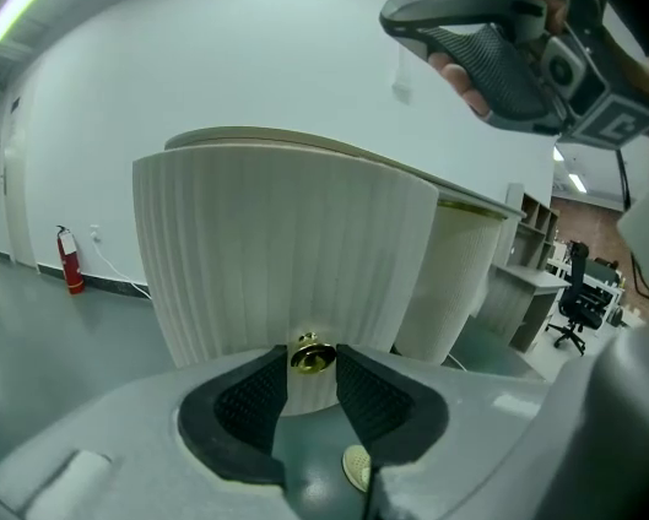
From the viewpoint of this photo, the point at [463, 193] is 0.396 m away.
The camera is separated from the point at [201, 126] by 0.636 m.
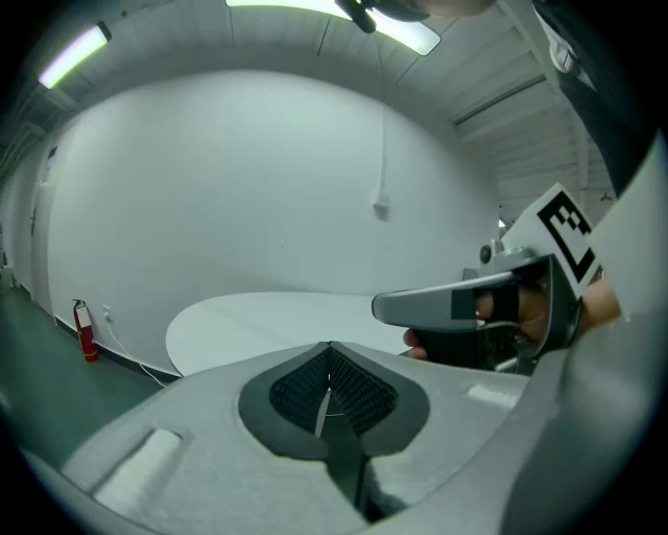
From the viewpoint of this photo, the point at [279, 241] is 0.745 m away.
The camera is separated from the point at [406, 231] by 0.959 m.
